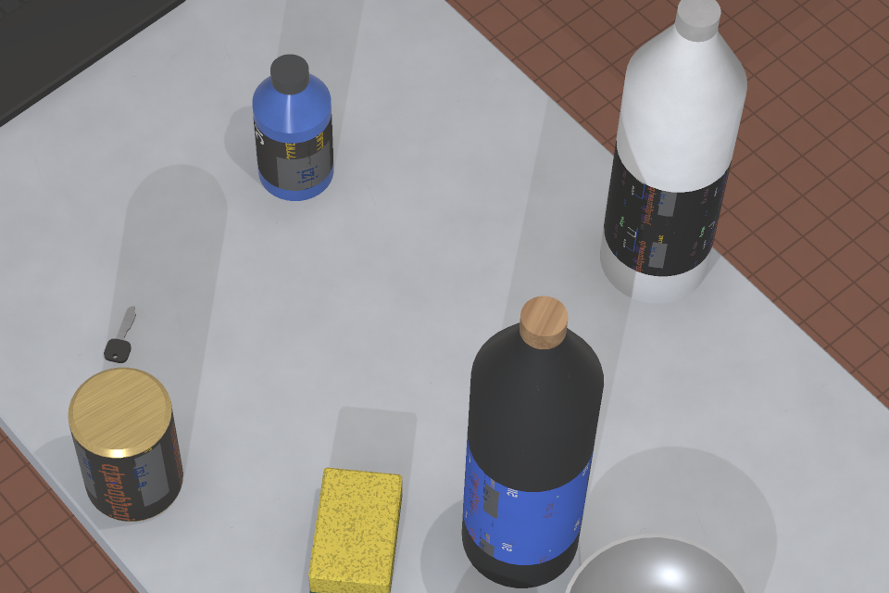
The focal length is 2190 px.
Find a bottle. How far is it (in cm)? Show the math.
Pixel: (672, 157)
Edge pixels: (616, 142), (732, 159)
Apparent size = √((732 − 616)² + (159 − 142)²) = 117 px
Real size ≈ 8.6 cm
Depth = focal length × real size ÷ apparent size = 2190 × 8.6 ÷ 117 = 161.0 cm
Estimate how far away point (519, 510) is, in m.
1.511
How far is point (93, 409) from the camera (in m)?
1.565
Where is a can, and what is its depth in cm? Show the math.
Pixel: (126, 444)
Edge pixels: (77, 453), (176, 435)
Apparent size = √((176 − 77)² + (453 − 435)²) = 101 px
Real size ≈ 7.1 cm
Depth = focal length × real size ÷ apparent size = 2190 × 7.1 ÷ 101 = 154.0 cm
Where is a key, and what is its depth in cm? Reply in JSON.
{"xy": [119, 343], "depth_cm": 171.8}
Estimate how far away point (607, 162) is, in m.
1.825
